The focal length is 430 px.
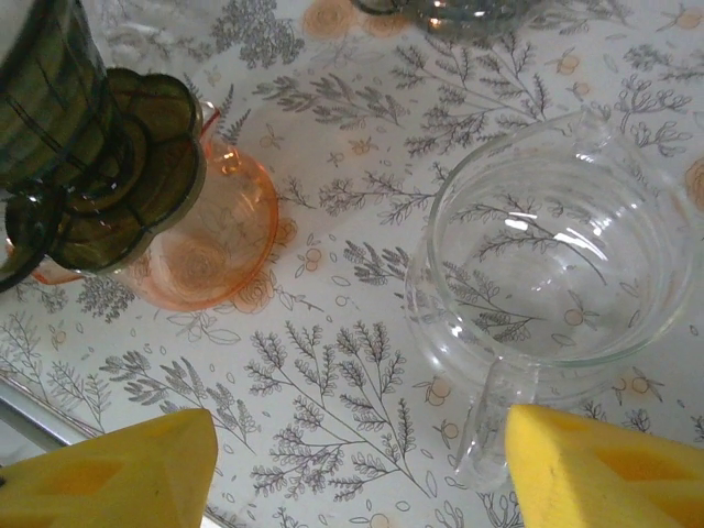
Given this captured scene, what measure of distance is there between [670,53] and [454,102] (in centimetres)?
12.1

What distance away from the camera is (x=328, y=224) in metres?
0.25

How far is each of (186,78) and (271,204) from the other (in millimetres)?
131

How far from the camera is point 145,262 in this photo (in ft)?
0.89

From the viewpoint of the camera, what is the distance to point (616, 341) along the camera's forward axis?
0.20m

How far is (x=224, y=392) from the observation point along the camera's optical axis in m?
0.24

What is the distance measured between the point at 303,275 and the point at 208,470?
6.33 inches

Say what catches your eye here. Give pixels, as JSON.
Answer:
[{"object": "clear jug", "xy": [550, 264]}]

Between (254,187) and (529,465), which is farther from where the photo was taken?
(254,187)

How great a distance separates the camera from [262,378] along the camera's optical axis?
0.770 ft

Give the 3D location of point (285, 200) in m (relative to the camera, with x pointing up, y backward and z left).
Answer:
(0.039, -0.264, 0.043)

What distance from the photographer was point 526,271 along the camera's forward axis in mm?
221

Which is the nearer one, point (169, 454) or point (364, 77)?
point (169, 454)

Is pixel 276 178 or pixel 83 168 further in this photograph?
pixel 276 178

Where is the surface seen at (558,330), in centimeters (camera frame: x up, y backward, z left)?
(-3.3, -21.0, -10.0)

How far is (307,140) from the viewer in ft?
0.90

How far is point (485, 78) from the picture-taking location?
0.26 meters

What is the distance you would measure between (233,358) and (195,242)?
0.08 metres
